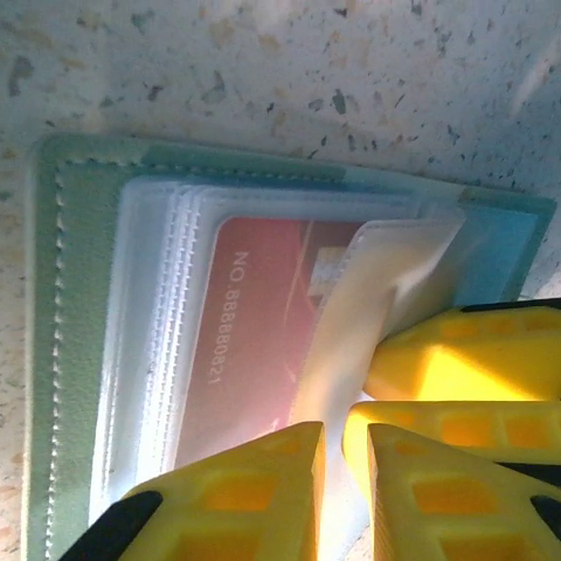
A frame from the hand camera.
Operator: Say the move that gets the fingers lined up with the red credit card seen at 275,265. Give it in meters.
Robot: left: 0.014 and up: 0.035
